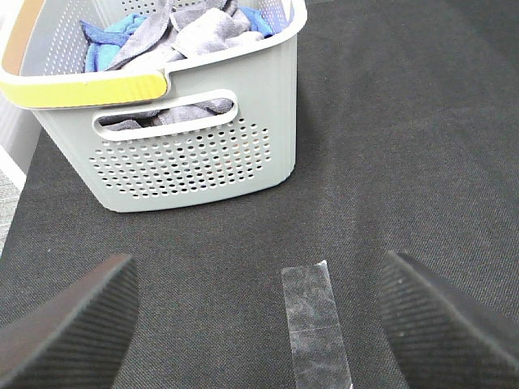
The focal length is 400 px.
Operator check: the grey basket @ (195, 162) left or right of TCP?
Left
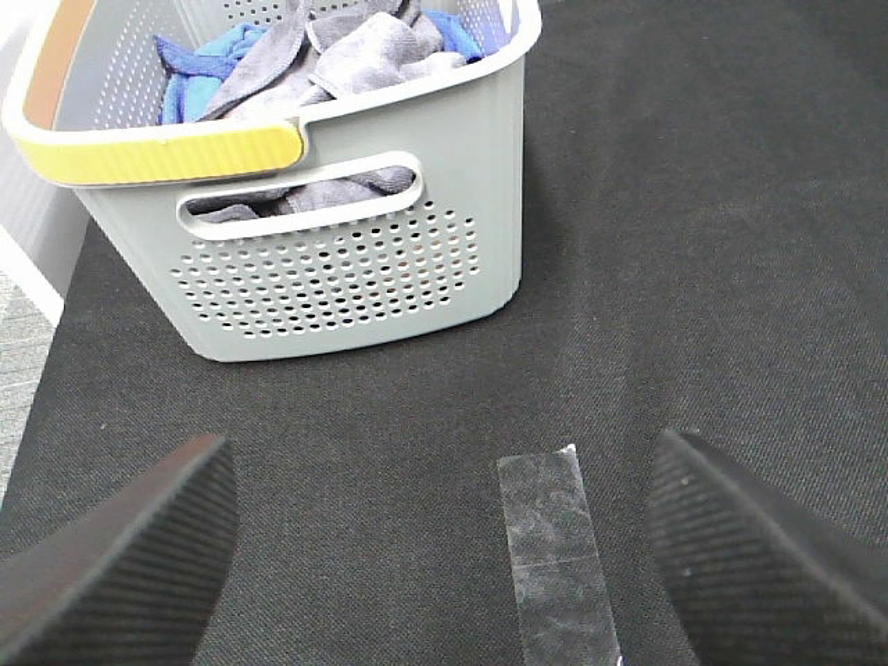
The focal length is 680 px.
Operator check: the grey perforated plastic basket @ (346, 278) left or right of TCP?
Left
